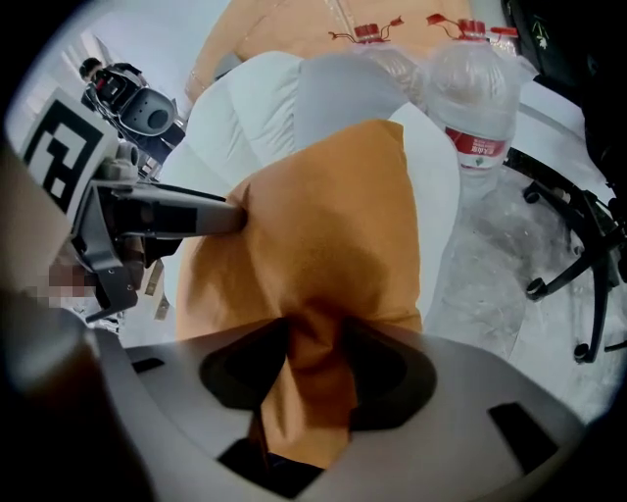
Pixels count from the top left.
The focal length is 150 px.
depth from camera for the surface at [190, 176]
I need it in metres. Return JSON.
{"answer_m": 0.395}

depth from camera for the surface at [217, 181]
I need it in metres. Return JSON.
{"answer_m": 0.441}

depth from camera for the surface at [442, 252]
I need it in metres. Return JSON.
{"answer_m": 0.173}

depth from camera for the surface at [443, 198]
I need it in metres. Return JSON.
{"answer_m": 0.167}

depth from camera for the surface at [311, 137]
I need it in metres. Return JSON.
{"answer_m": 0.292}

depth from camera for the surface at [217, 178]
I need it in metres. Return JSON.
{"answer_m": 0.438}

